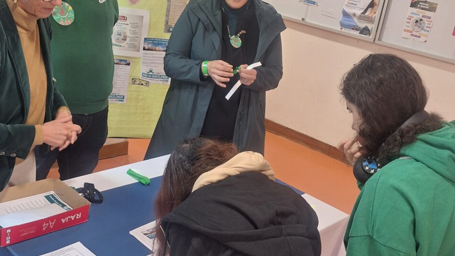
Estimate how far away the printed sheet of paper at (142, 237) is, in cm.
177.5
